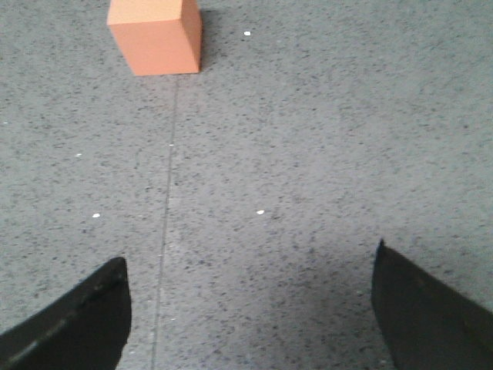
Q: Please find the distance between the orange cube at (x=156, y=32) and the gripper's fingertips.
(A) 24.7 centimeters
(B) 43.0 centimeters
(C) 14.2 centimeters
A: A
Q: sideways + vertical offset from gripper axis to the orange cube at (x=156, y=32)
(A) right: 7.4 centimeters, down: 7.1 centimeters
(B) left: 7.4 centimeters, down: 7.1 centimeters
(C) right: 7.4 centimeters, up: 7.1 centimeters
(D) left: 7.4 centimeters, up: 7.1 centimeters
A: D
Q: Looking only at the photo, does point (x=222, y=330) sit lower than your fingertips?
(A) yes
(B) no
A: A
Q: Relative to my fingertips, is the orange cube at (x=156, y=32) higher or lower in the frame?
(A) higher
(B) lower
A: A
